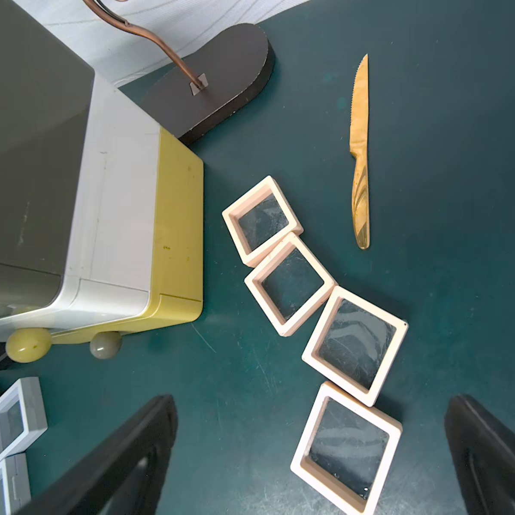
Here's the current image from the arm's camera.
Is the gripper more to the left than the yellow knob is?
No
